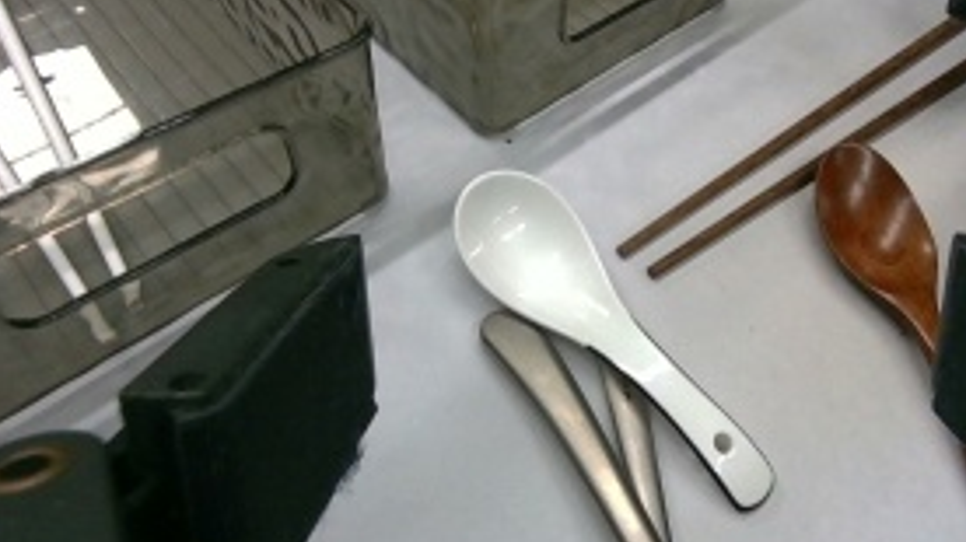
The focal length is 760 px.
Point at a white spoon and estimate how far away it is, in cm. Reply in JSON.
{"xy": [526, 246], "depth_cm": 25.6}
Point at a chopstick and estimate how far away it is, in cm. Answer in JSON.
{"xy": [705, 239], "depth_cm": 28.0}
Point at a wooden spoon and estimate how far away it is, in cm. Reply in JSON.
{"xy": [876, 229], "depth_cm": 27.1}
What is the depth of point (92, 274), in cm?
24.4
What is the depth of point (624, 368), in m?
0.234
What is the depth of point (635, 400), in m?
0.236
